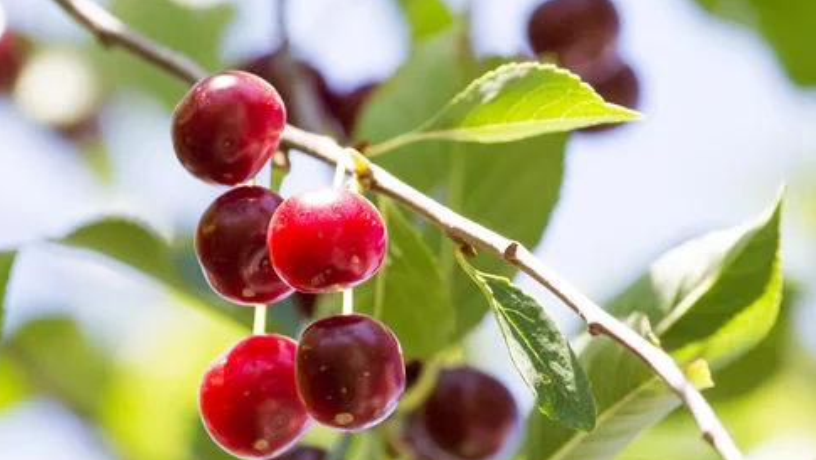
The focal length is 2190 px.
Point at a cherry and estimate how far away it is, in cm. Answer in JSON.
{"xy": [253, 398], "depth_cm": 31.5}
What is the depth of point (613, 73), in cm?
43.0
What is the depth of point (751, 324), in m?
0.319
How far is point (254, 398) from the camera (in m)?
0.315
